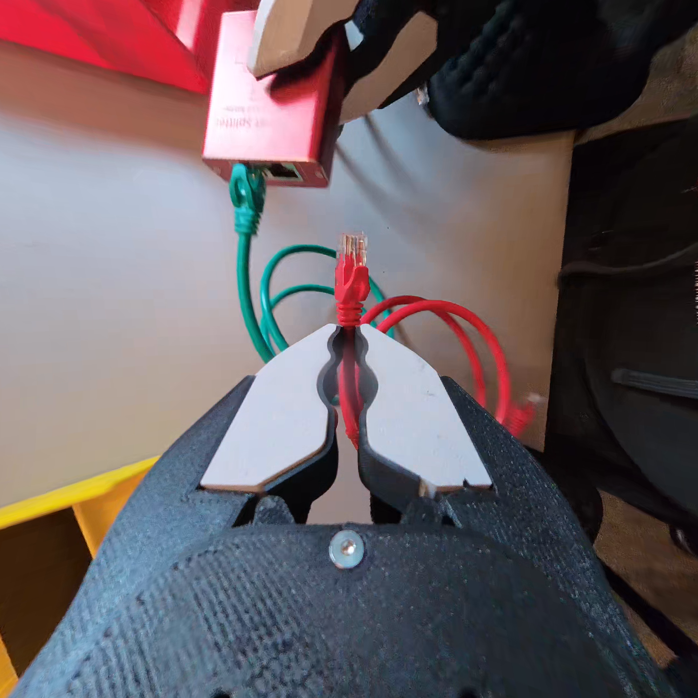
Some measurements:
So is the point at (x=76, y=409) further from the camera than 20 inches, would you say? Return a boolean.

False

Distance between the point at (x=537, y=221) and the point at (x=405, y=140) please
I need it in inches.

The distance is about 5.4 inches.

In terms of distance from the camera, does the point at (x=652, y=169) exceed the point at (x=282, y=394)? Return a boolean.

True

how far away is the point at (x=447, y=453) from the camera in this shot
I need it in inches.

Somewhere near 2.8 inches.

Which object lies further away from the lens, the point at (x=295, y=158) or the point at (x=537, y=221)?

The point at (x=537, y=221) is more distant.

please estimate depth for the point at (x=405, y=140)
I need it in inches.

10.2 inches, roughly.

